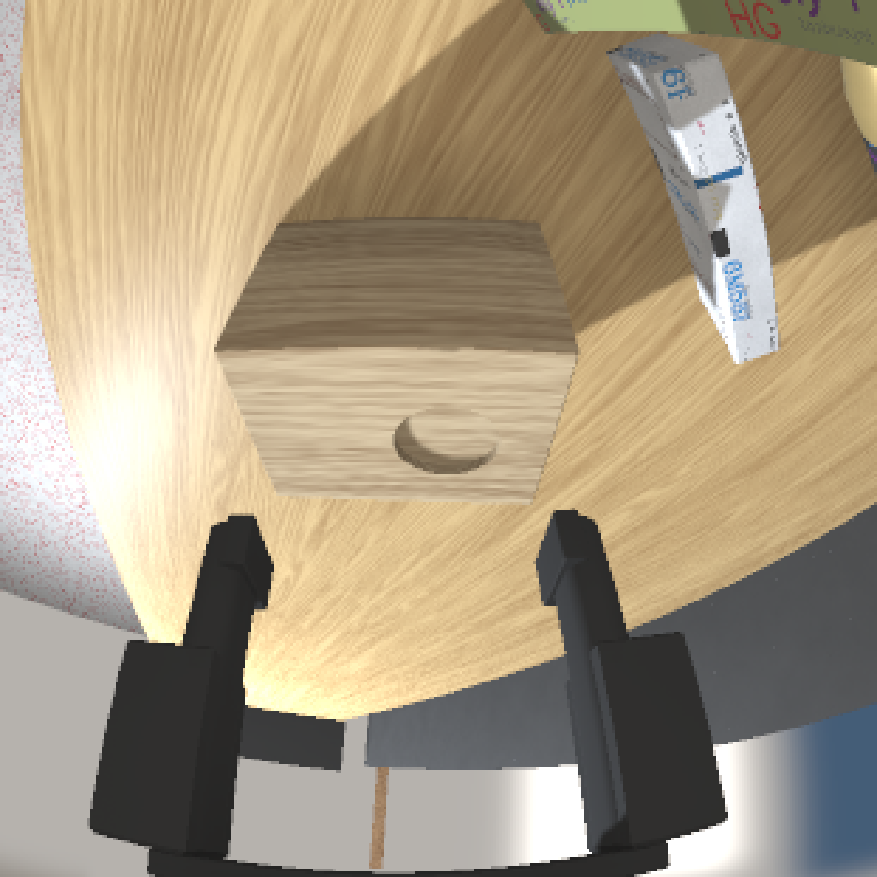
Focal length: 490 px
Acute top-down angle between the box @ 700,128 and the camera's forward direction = 33°
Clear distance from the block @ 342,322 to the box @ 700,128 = 1.9 inches
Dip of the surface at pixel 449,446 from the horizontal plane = 0°
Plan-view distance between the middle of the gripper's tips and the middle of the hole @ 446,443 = 0.4 inches
